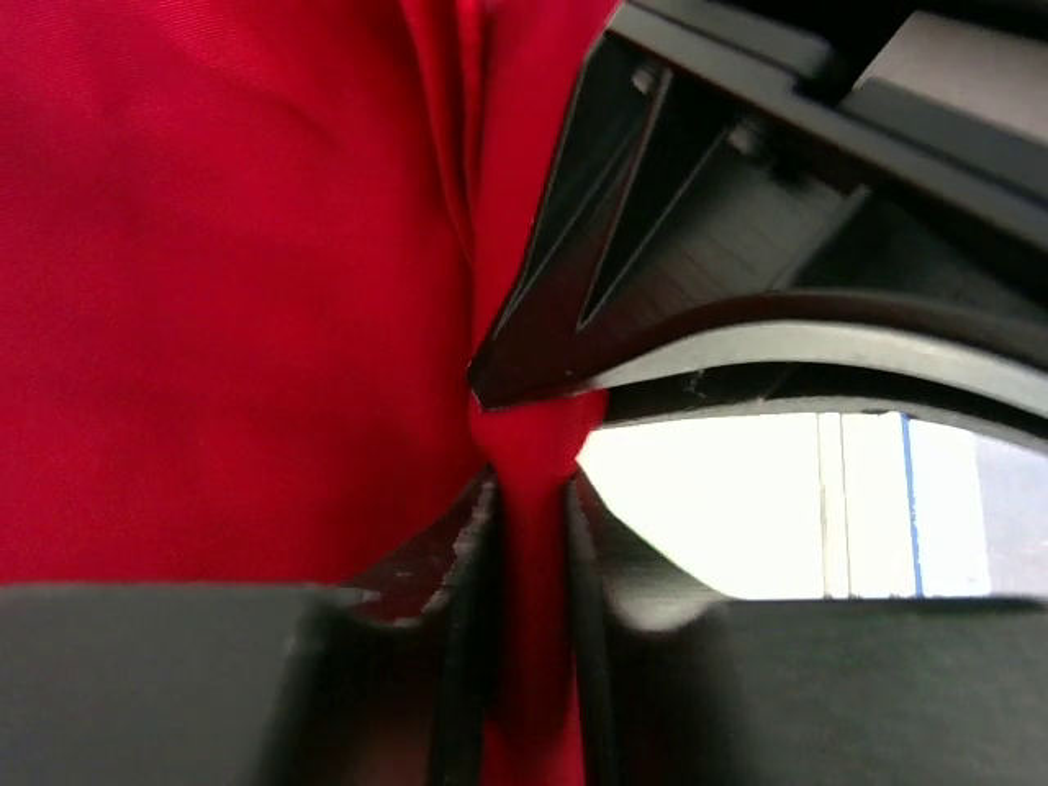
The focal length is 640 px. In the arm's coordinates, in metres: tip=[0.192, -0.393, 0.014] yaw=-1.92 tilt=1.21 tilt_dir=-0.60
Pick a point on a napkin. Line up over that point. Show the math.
Napkin: pixel (213, 295)
Where the gripper would land: (525, 475)
Error right in the image: about -0.069 m
Error up in the image: about 0.031 m
Image right, in the arm's axes = (cos(yaw), sin(yaw)) = (cos(-1.92), sin(-1.92)) = (-0.342, -0.940)
Image up, in the arm's axes = (-sin(yaw), cos(yaw)) = (0.940, -0.342)
Move = error right * image right + error up * image up = -0.069 * (-0.342, -0.940) + 0.031 * (0.940, -0.342) = (0.053, 0.054) m
Target = tip + move = (0.192, -0.393) + (0.053, 0.054) = (0.245, -0.339) m
Length of the move = sqrt(0.053^2 + 0.054^2) = 0.076 m
Lined up to begin with (within 0.02 m)? 0.076 >= 0.02, so no
